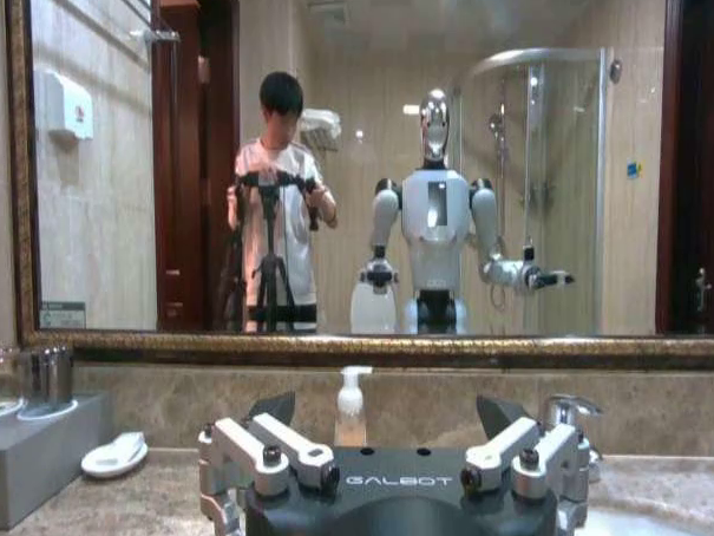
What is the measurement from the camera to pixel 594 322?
2.230 metres

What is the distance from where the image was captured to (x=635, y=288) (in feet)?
6.389

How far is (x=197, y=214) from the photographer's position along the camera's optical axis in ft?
6.564

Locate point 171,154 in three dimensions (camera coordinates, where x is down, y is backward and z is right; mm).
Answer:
(-444, -2009, -964)

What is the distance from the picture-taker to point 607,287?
2.165 metres

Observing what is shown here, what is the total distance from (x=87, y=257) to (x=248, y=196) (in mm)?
715

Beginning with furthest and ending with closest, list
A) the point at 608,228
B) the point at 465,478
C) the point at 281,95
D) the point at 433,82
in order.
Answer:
the point at 433,82 → the point at 608,228 → the point at 281,95 → the point at 465,478

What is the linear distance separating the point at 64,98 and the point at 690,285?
2382mm

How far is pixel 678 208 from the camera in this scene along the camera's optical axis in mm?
1714

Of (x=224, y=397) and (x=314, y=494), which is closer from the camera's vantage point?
(x=314, y=494)

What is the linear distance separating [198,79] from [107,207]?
1079 millimetres

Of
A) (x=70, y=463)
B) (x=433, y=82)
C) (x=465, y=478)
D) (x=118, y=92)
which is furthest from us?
(x=433, y=82)

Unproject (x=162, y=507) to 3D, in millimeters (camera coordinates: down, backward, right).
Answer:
(273, -580, -297)

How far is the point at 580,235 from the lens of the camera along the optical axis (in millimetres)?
2403

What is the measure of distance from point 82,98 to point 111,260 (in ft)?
1.088

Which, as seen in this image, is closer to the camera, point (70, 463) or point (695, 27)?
point (70, 463)

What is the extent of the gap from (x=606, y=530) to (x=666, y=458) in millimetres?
208

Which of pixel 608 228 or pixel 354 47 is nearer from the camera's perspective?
pixel 608 228

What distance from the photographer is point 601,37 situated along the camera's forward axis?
7.616 ft

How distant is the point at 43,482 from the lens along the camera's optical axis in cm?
59.2

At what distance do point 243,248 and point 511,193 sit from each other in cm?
172.9

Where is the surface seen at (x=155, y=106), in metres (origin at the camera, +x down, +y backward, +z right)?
(-0.409, -1.309, -0.683)

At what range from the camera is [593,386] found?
2.264ft
